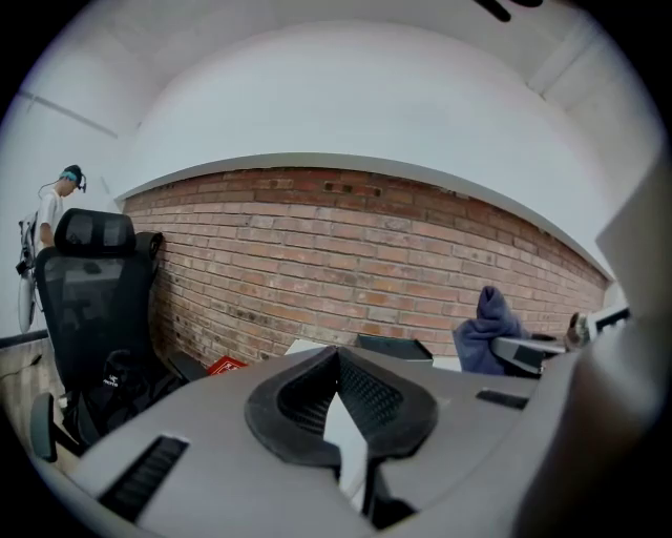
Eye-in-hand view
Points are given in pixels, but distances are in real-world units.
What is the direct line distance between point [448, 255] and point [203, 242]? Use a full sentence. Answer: The real-world distance between point [448, 255] and point [203, 242] is approximately 113.9 centimetres.
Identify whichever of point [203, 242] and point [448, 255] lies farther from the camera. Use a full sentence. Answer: Measured from the camera, the farther of point [203, 242] and point [448, 255] is point [203, 242].
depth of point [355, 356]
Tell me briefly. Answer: The distance from the camera to point [355, 356] is 9.5 centimetres.
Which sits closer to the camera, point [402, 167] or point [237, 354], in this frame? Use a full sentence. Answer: From the camera's viewpoint, the closer of point [402, 167] and point [237, 354] is point [402, 167].
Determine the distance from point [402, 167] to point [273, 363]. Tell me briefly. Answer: Straight-line distance, point [402, 167] to point [273, 363]: 60.4 centimetres.
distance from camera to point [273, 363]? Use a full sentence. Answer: From the viewpoint of this photo, point [273, 363] is 8.2 centimetres away.
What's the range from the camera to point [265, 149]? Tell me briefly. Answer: In camera coordinates, point [265, 149] has a depth of 47.7 centimetres.
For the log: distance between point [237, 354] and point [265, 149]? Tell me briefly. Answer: Going straight from point [237, 354] to point [265, 149] covers 91.3 centimetres.
